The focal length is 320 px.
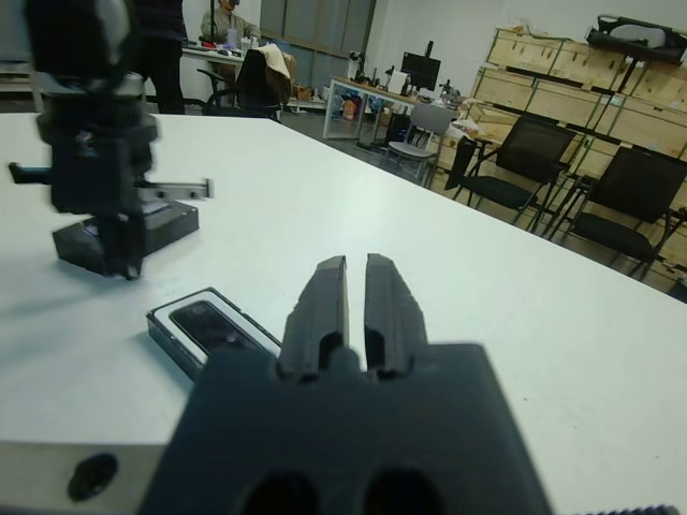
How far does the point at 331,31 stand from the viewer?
4376 millimetres

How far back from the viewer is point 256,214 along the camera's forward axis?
41.2 centimetres

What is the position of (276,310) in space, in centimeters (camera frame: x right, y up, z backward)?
(-6.7, -3.0, -27.3)

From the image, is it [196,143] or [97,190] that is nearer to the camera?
[97,190]

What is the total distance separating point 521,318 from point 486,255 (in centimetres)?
13.6

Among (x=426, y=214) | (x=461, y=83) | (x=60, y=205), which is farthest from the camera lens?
(x=461, y=83)

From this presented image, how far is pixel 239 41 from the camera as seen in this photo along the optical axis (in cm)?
312.2

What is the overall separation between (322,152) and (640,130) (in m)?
2.768

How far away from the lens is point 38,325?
0.679 ft

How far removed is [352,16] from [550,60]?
9.989 feet

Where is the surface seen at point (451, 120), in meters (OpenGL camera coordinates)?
(0.857, 1.366, -2.811)

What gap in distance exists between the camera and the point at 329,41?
4419mm

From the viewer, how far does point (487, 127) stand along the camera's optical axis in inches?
118.24

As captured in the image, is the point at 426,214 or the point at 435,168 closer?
the point at 426,214

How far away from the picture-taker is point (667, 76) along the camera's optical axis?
2110 mm

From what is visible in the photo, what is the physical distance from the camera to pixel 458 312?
1.088 ft

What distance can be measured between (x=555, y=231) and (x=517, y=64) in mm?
1566

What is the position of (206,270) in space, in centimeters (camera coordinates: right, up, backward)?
(-13.7, 0.4, -29.6)

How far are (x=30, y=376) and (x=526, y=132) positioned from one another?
9.921 ft

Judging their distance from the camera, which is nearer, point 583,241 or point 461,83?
point 583,241

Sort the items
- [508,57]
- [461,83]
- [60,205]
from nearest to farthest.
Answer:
[60,205], [508,57], [461,83]

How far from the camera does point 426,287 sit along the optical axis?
36.0cm

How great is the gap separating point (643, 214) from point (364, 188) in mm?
2492
